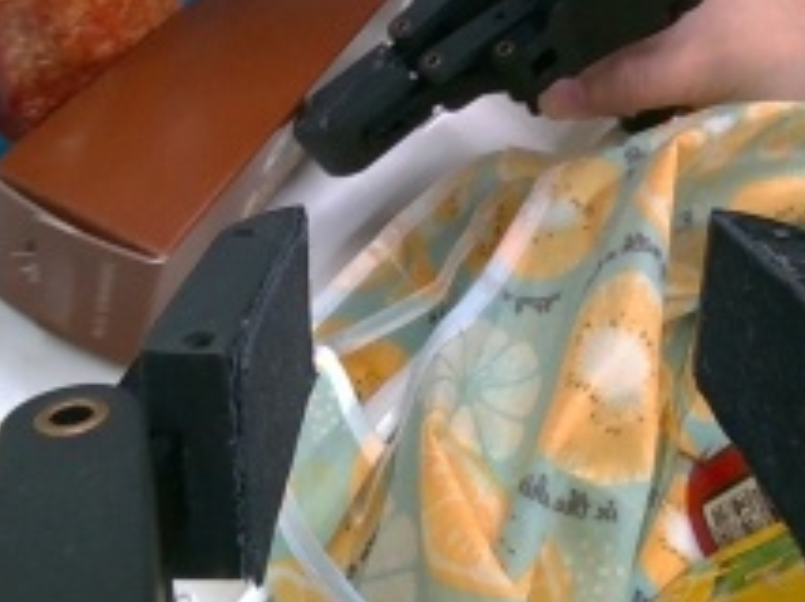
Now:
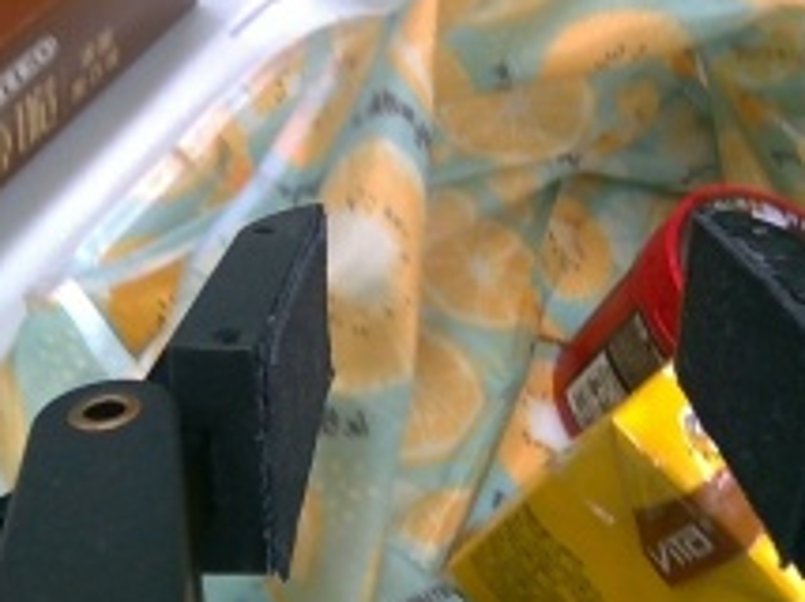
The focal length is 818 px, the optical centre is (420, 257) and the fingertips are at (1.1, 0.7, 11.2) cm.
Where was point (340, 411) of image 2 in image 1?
[591, 498]
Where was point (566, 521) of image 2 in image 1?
out of view
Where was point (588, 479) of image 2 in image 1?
out of view
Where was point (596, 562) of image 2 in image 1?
out of view
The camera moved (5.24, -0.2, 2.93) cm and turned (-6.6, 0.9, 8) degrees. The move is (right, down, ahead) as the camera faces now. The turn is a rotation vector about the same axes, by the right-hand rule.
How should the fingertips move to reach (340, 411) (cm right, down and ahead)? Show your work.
Match in image 1: (591, 498)
Lens distortion: small
With the camera's turn undone = (591, 498) rotated by (6.6, -0.9, -8) degrees = (598, 374)
Disparity in x = 598 − 340 = 258 px
Pixels from centre = 598 − 420 = 178 px
Depth = (focal length × move right − pixels from centre × move ahead) / disparity = (818 × 5.24 − 178 × 2.93) / 258 = (4286.32 − 521.54) / 258 = 3764.78 / 258 = 14.6 cm
Right of the camera = (x − centre x) × depth / focal length = (340 − 420) × 14.6 / 818 = -1.4 cm
Down from the camera = (y − centre y) × depth / focal length = (411 − 257) × 14.6 / 818 = 2.7 cm
From the fingertips = (right, down, depth) − fingertips = (-1.4, 2.7, 14.6) − (1.1, 0.7, 11.2) = (-2.5, 2.0, 3.4) cm
Between the fingers? no
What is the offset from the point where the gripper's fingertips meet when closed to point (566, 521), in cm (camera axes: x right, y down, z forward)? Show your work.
Match in image 1: out of view, so can't triangulate
Estimated depth ≈ 15.1 cm
Right of the camera = (x − centre x) × depth / focal length = (566 − 420) × 15.1 / 818 = 2.7 cm
Down from the camera = (y − centre y) × depth / focal length = (521 − 257) × 15.1 / 818 = 4.9 cm
From the fingertips = (right, down, depth) − fingertips = (2.7, 4.9, 15.1) − (1.1, 0.7, 11.2) = (1.6, 4.2, 3.9) cm
Between the fingers? no
